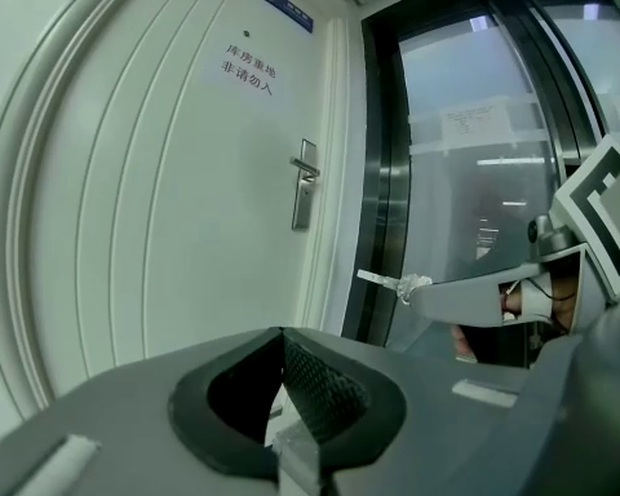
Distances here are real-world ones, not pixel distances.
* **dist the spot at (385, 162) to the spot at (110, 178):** 1050 millimeters
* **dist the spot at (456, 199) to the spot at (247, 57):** 941 millimeters
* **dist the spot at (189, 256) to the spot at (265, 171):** 327 millimeters
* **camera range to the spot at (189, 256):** 419 millimeters
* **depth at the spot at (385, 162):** 899 millimeters
